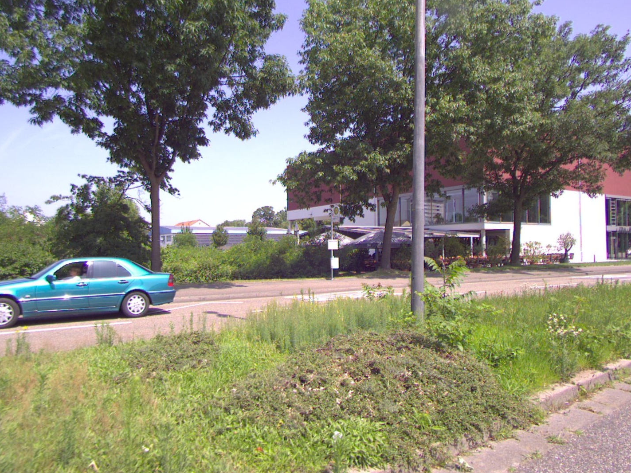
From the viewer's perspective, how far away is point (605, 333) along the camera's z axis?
5.06 meters

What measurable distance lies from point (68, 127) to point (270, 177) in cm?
944

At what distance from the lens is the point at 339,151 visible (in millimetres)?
22432

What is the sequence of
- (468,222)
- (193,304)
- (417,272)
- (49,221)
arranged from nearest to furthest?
(417,272) → (193,304) → (49,221) → (468,222)

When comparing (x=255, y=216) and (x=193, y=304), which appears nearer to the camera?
(x=193, y=304)

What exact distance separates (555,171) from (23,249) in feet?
106

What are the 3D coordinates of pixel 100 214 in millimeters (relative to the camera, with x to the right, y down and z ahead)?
(-9218, -910, 18042)

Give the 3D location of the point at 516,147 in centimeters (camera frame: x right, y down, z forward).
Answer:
(1423, -609, 3222)

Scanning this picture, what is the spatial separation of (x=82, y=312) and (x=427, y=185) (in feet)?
63.4

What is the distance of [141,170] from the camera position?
54.2ft

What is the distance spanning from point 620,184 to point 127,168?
57380 mm

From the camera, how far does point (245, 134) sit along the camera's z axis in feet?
54.4

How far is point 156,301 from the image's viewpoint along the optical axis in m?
10.3

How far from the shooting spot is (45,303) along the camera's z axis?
895cm

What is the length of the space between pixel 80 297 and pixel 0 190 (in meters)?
21.7

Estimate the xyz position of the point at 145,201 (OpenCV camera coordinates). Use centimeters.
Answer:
(-809, -157, 2012)

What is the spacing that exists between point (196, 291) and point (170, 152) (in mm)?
7210

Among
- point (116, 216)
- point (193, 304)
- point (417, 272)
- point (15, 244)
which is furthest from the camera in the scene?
point (15, 244)

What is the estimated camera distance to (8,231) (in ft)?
72.8

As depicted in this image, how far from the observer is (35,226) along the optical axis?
25.2 metres

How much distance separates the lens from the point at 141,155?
15721 mm

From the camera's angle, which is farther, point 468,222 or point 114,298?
point 468,222

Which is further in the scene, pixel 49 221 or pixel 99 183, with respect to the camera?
pixel 49 221
